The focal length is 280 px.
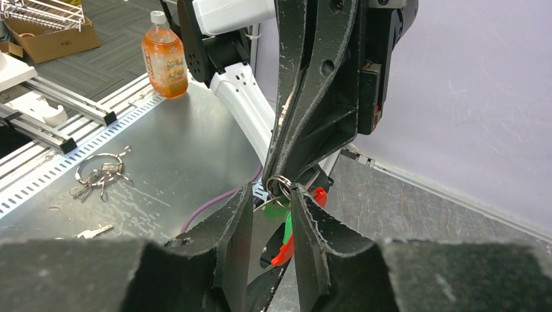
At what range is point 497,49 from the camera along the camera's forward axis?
0.485m

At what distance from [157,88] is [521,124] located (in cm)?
80.7

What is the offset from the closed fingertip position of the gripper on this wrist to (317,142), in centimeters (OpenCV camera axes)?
(3.1, -2.6, 4.2)

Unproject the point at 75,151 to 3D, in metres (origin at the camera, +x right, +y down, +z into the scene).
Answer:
(-0.415, -0.012, 0.582)

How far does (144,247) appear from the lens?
0.112 ft

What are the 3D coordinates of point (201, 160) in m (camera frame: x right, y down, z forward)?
(-0.159, 0.008, 0.611)

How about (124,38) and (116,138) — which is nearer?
(116,138)

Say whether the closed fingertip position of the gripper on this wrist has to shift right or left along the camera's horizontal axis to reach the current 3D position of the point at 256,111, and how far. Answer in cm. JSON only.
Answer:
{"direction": "left", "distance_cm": 2.6}

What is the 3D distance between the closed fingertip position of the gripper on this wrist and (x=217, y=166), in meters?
0.472

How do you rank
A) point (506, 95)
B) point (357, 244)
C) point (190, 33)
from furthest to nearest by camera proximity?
point (506, 95) → point (190, 33) → point (357, 244)

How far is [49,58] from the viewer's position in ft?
6.616

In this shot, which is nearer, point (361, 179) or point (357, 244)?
point (357, 244)

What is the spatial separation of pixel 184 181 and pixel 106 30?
2458mm

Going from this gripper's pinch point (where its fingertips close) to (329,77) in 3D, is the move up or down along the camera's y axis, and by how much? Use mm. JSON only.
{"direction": "up", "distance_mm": 61}

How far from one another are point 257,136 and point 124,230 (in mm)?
287

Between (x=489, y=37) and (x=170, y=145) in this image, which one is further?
(x=170, y=145)

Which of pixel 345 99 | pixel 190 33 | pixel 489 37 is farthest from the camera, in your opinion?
pixel 489 37

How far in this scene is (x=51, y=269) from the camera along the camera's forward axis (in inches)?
1.24

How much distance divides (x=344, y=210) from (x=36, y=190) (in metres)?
0.587

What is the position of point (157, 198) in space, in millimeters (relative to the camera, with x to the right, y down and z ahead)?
(-224, 79, 535)

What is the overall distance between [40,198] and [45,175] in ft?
0.174

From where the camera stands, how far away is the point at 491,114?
554 millimetres

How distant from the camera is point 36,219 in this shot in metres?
0.478

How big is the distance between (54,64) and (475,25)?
2.462 m

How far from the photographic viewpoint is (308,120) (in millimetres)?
171

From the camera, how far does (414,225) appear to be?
574mm

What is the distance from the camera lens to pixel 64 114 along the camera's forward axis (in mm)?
639
